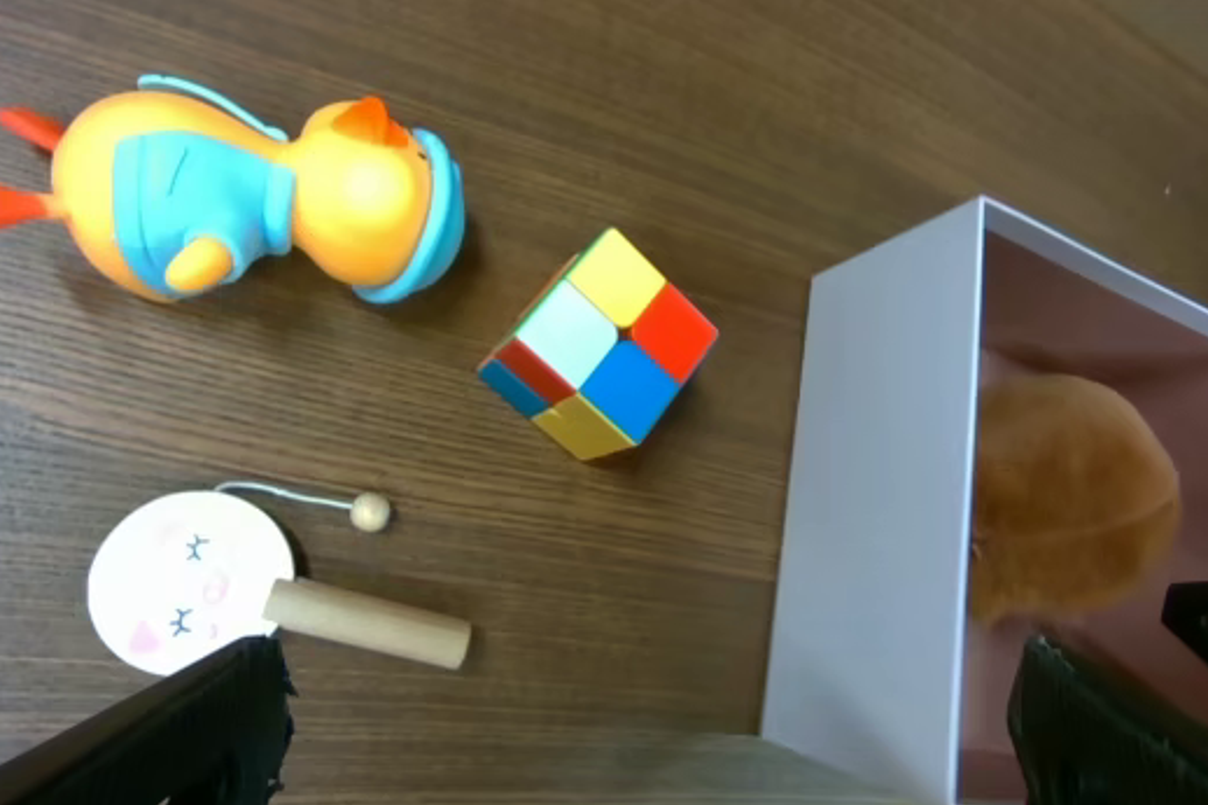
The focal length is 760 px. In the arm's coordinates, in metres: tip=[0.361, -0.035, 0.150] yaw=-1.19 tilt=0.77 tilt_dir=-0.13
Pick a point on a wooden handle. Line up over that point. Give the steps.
Wooden handle: pixel (357, 619)
Where the gripper would land: (432, 605)
Error right in the picture ≈ -0.022 m
Error up in the picture ≈ -0.004 m
Picture right, in the arm's axes = (cos(yaw), sin(yaw)) = (cos(-1.19), sin(-1.19)) = (0.372, -0.928)
Picture up, in the arm's axes = (-sin(yaw), cos(yaw)) = (0.928, 0.372)
Move = error right × picture right + error up × picture up = -0.022 × (0.372, -0.928) + (-0.004) × (0.928, 0.372) = (-0.012, 0.019) m
Goal = tip + move = (0.361, -0.035) + (-0.012, 0.019) = (0.349, -0.016) m
Length of the move = √((-0.012)² + 0.019²) = 0.022 m
Lined up before the move (within 0.02 m)? 0.022 ≥ 0.02, so no
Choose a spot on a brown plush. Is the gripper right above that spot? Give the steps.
Brown plush: pixel (1078, 479)
Where the gripper would land: (432, 605)
Error right in the picture ≈ 0.229 m
Error up in the picture ≈ 0.045 m
Picture right, in the arm's axes = (cos(yaw), sin(yaw)) = (cos(-1.19), sin(-1.19)) = (0.372, -0.928)
Picture up, in the arm's axes = (-sin(yaw), cos(yaw)) = (0.928, 0.372)
Move = error right × picture right + error up × picture up = 0.229 × (0.372, -0.928) + 0.045 × (0.928, 0.372) = (0.127, -0.196) m
Goal = tip + move = (0.361, -0.035) + (0.127, -0.196) = (0.488, -0.231) m
Length of the move = √(0.127² + (-0.196)²) = 0.234 m
Lined up (within 0.02 m)? 0.234 ≥ 0.02, so no
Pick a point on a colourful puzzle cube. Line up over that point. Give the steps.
Colourful puzzle cube: pixel (600, 355)
Where the gripper would land: (432, 605)
Error right in the picture ≈ 0.038 m
Error up in the picture ≈ 0.074 m
Picture right, in the arm's axes = (cos(yaw), sin(yaw)) = (cos(-1.19), sin(-1.19)) = (0.372, -0.928)
Picture up, in the arm's axes = (-sin(yaw), cos(yaw)) = (0.928, 0.372)
Move = error right × picture right + error up × picture up = 0.038 × (0.372, -0.928) + 0.074 × (0.928, 0.372) = (0.083, -0.008) m
Goal = tip + move = (0.361, -0.035) + (0.083, -0.008) = (0.444, -0.043) m
Length of the move = √(0.083² + (-0.008)²) = 0.083 m
Lined up before the move (within 0.02 m)? 0.083 ≥ 0.02, so no
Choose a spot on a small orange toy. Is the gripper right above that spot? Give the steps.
Small orange toy: pixel (187, 194)
Where the gripper would land: (432, 605)
Error right in the picture ≈ -0.073 m
Error up in the picture ≈ 0.101 m
Picture right, in the arm's axes = (cos(yaw), sin(yaw)) = (cos(-1.19), sin(-1.19)) = (0.372, -0.928)
Picture up, in the arm's axes = (-sin(yaw), cos(yaw)) = (0.928, 0.372)
Move = error right × picture right + error up × picture up = -0.073 × (0.372, -0.928) + 0.101 × (0.928, 0.372) = (0.067, 0.105) m
Goal = tip + move = (0.361, -0.035) + (0.067, 0.105) = (0.428, 0.070) m
Length of the move = √(0.067² + 0.105²) = 0.125 m
Lined up (within 0.02 m)? 0.125 ≥ 0.02, so no
